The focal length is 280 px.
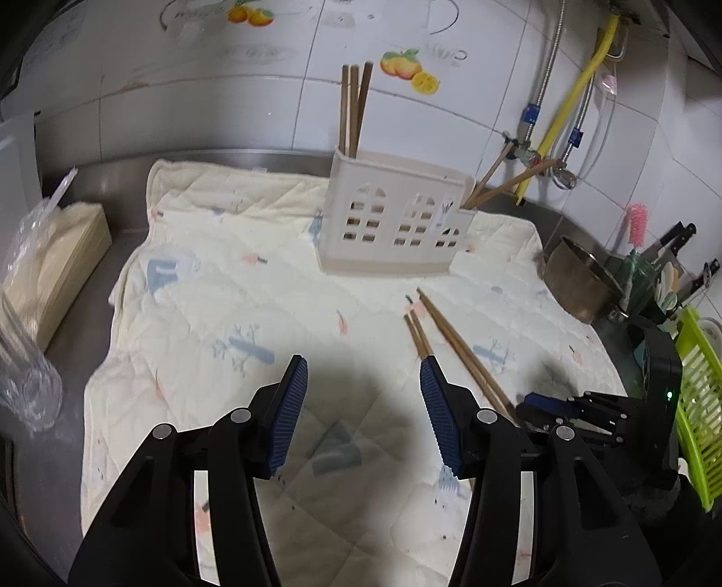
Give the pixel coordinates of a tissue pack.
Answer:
(54, 267)

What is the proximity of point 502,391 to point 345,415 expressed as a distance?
0.165 metres

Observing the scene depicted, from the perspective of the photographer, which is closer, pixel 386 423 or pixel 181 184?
pixel 386 423

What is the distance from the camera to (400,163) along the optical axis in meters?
0.320

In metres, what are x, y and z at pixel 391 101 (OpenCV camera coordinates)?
(0.041, -0.280, 0.339)

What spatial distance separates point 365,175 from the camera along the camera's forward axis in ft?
0.857

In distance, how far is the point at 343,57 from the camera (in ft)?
0.912

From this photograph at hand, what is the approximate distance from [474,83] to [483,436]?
1.593ft

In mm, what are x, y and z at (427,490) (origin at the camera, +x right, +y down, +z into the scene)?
(48, 151, 167)

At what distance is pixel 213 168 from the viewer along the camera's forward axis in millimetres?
298

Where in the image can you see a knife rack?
(654, 276)

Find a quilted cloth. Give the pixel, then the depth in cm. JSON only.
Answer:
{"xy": [235, 289], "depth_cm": 27.7}

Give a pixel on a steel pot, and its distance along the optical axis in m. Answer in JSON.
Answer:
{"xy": [582, 285], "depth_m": 0.368}

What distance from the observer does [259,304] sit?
0.892ft

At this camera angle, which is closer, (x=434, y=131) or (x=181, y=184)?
(x=181, y=184)

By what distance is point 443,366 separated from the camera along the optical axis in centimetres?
26.6

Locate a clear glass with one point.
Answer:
(27,375)

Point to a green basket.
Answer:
(700, 407)

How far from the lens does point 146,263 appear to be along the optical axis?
246 mm

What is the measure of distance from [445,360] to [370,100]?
1.178 ft

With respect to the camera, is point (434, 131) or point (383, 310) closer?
point (383, 310)

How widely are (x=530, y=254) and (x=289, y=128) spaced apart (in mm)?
536

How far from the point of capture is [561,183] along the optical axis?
0.437 meters
